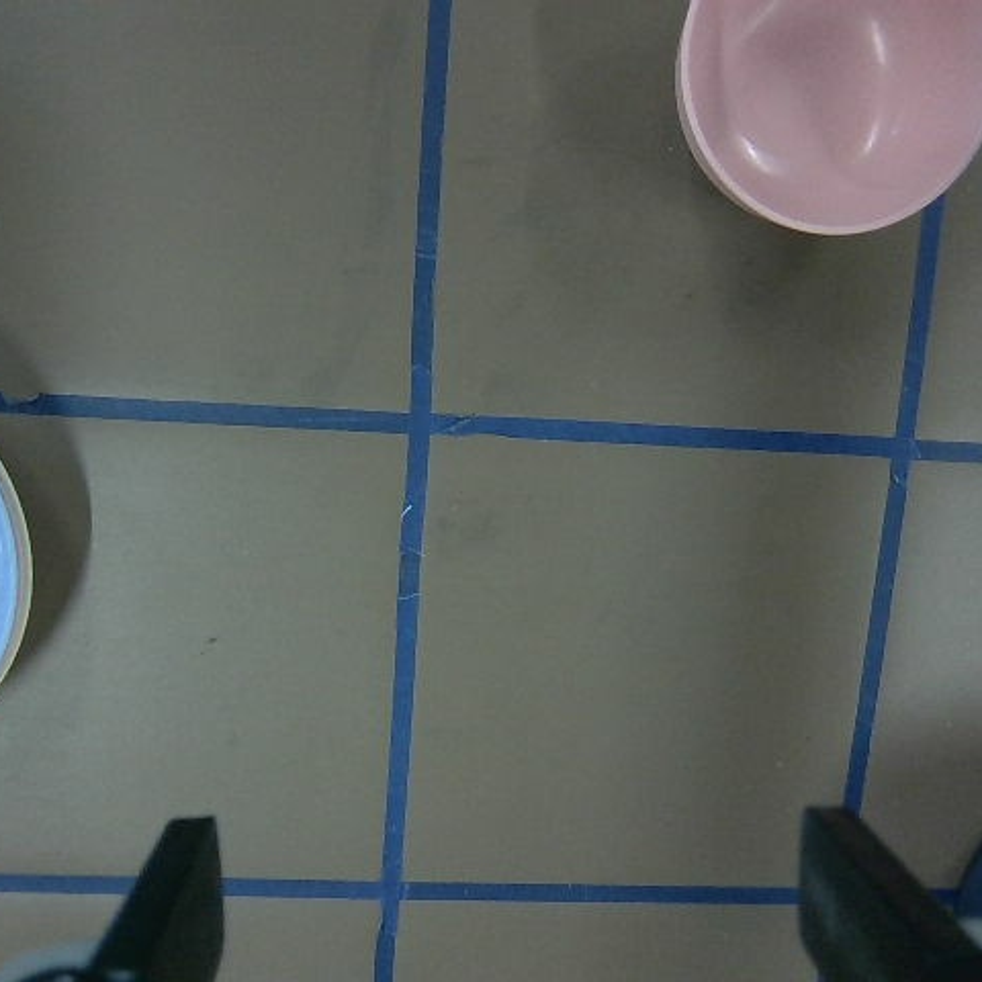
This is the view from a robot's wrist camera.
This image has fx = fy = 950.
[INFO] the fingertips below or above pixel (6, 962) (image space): Above
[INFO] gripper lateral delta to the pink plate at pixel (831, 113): Right 16.7 cm
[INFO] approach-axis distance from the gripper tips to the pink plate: 29.4 cm
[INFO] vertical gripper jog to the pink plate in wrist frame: Up 19.8 cm
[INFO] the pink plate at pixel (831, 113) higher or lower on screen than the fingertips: Higher
